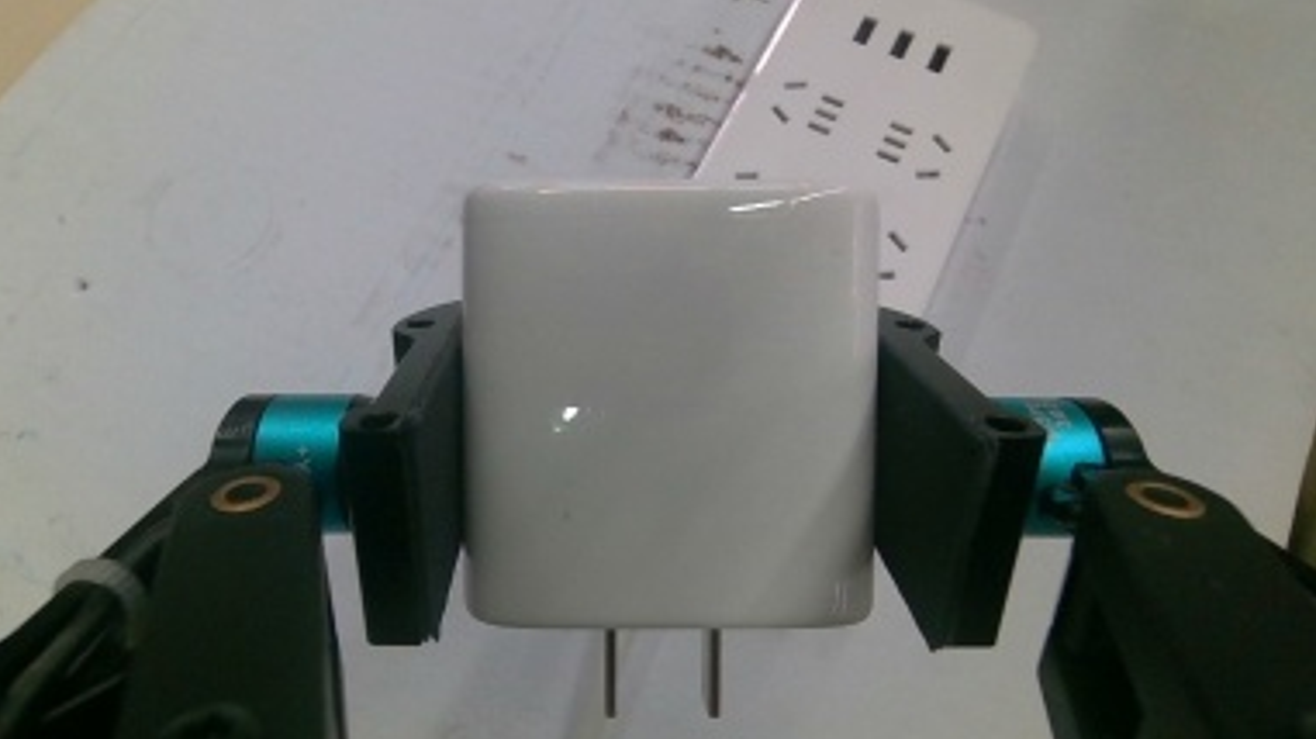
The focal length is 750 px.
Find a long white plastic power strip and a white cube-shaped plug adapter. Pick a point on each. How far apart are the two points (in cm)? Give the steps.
Long white plastic power strip: pixel (879, 98), depth ≈ 26.0 cm
White cube-shaped plug adapter: pixel (668, 302), depth ≈ 8.4 cm
Gap across the image ≈ 12.5 cm
Depth gap = 26.0 - 8.4 = 17.6 cm
Total distance = √(gap across the image² + depth gap²) = √(12.5² + 17.6²) = 21.6 cm
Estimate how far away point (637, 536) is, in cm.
8.4
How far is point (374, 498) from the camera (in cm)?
7.4
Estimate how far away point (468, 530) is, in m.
0.088
